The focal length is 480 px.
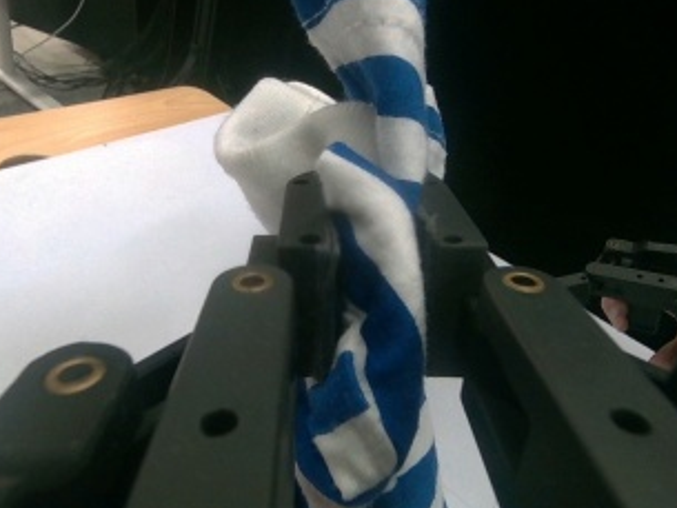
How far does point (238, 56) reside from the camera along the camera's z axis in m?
1.415

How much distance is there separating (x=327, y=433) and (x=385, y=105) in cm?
6.3

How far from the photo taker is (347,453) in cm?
8.3

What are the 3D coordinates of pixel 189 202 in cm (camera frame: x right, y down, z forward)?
(-11.8, -4.0, 38.1)

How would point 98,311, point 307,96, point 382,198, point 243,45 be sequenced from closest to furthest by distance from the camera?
1. point 382,198
2. point 307,96
3. point 98,311
4. point 243,45

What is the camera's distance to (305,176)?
0.358ft

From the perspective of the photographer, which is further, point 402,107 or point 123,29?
point 123,29

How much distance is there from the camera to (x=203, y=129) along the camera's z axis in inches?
18.70

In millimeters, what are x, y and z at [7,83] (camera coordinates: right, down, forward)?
(-1148, -593, 1639)

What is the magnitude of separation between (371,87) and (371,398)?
0.060 metres

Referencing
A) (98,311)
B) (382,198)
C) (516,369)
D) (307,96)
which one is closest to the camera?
(516,369)

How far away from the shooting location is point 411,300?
0.279 ft

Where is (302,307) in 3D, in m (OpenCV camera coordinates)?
(-0.006, 0.009, 0.085)

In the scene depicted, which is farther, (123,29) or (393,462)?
(123,29)

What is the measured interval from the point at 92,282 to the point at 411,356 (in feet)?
0.872

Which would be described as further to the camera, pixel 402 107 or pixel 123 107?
pixel 123 107

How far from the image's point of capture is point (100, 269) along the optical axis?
30.3 centimetres

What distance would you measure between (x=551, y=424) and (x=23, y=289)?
0.986 feet

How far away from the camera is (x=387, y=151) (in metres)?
0.099

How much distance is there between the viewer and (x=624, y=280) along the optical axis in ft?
0.919

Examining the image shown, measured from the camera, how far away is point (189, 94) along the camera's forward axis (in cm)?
58.5

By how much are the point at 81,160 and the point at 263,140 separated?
0.325m

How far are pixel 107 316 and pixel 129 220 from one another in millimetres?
92
